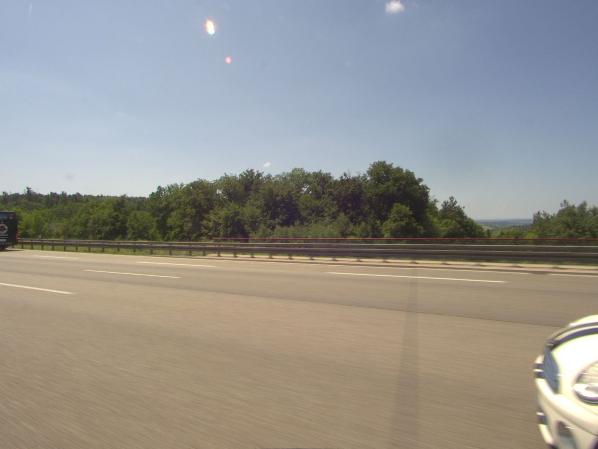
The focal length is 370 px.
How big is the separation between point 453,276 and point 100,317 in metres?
11.1

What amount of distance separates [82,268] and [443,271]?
16410mm

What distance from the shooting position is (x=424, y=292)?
31.4 ft

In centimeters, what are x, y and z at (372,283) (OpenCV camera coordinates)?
(231, 177, 1147)

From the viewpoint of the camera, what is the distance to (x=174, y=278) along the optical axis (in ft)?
43.8

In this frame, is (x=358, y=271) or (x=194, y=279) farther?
(x=358, y=271)

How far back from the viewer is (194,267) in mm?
17480

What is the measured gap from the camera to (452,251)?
660 inches

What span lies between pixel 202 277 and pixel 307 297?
6128mm

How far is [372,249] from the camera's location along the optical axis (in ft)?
61.6

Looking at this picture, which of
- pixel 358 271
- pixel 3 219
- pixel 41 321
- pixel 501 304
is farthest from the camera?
pixel 3 219

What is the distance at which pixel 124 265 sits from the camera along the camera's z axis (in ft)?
62.1

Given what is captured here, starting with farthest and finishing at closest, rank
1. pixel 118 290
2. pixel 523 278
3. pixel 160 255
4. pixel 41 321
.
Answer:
pixel 160 255 → pixel 523 278 → pixel 118 290 → pixel 41 321

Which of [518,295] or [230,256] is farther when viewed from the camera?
[230,256]

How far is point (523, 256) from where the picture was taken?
14.3 metres

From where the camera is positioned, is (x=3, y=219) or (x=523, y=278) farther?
(x=3, y=219)

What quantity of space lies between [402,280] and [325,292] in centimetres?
354

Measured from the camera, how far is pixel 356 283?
11.6 m

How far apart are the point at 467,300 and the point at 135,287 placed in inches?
361

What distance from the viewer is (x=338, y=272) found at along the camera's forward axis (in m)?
14.6

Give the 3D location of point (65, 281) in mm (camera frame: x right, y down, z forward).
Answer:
(-8078, 1911, 12604)

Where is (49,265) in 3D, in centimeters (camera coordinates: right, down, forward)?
(-1349, 211, 1964)

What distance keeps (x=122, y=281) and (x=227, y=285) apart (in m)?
4.14
